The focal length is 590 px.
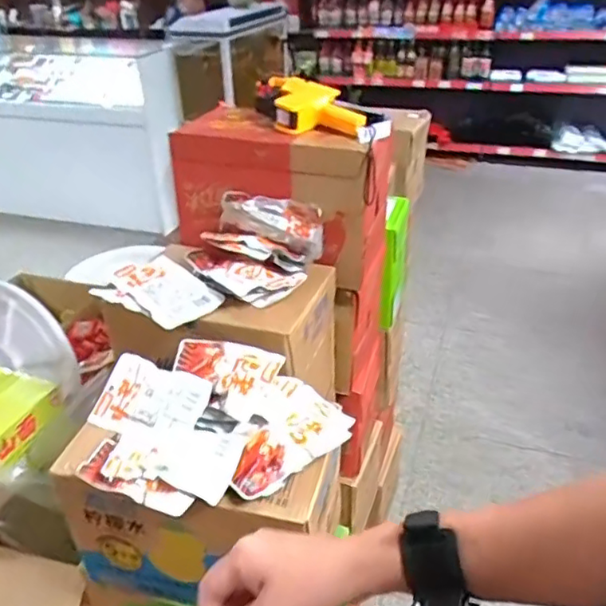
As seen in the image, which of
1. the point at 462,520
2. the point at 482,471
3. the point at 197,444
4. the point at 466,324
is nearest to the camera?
the point at 462,520

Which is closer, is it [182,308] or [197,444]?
[197,444]

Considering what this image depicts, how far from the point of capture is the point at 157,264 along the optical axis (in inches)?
33.88

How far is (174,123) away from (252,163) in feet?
6.917

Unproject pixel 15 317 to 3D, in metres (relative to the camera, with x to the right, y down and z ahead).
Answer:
(-0.571, 0.029, 1.180)

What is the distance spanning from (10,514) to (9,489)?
0.134 ft

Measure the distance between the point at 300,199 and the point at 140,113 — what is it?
6.689 feet

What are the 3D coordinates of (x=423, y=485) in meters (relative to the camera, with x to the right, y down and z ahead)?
(0.338, 0.513, 1.675)

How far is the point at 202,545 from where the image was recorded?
2.254ft

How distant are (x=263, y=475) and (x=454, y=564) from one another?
305 mm

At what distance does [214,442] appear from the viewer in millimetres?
679

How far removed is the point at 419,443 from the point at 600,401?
0.633 meters

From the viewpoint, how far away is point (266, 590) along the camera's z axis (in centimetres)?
40.1

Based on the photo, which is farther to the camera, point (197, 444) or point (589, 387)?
point (589, 387)

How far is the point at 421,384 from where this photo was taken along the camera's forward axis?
6.636 ft

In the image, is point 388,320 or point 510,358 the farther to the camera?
point 510,358

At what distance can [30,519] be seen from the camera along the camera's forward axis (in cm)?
90.9

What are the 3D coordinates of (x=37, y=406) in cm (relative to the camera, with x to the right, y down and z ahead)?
(-44.9, 17.5, 100.7)

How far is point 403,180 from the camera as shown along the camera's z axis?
1.442 metres

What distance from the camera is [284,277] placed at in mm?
824

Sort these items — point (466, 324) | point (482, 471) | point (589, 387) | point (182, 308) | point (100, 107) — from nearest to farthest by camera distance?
point (182, 308) → point (482, 471) → point (589, 387) → point (466, 324) → point (100, 107)

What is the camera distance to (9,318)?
1.184m

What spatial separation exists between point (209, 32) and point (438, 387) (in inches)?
69.25
